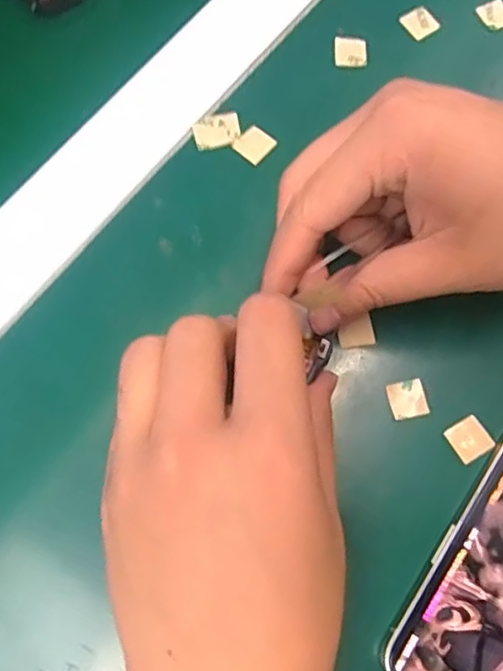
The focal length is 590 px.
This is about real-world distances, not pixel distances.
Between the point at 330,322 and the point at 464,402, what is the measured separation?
2.69 inches

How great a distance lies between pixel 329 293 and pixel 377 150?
6.1cm

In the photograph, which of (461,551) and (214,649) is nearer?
(214,649)

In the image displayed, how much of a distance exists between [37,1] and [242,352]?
0.764 feet

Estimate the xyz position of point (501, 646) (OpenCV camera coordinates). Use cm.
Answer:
(9.1, 11.3, 20.8)

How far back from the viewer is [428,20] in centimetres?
30.3

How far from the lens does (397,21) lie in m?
0.303

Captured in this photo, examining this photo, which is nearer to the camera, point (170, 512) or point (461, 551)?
point (170, 512)

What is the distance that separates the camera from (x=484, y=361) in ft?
0.826

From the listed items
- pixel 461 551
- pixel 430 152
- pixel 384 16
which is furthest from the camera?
pixel 384 16

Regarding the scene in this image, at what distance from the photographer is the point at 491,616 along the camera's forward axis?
21.1cm

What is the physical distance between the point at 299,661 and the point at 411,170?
0.153 metres

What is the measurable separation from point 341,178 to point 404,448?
0.111 m

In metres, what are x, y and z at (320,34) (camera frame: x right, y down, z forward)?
(0.034, -0.149, 0.302)

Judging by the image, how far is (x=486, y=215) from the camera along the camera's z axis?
0.197 meters

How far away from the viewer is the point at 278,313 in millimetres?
181

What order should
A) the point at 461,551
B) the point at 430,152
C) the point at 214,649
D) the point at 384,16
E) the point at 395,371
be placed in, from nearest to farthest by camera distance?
the point at 214,649 < the point at 430,152 < the point at 461,551 < the point at 395,371 < the point at 384,16

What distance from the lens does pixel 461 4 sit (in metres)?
0.313

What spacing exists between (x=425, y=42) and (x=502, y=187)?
0.149m

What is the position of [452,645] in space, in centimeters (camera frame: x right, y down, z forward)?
(7.3, 11.2, 20.7)

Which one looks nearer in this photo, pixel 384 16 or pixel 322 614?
pixel 322 614

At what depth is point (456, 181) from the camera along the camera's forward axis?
19.3cm

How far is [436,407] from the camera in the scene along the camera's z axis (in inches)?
9.59
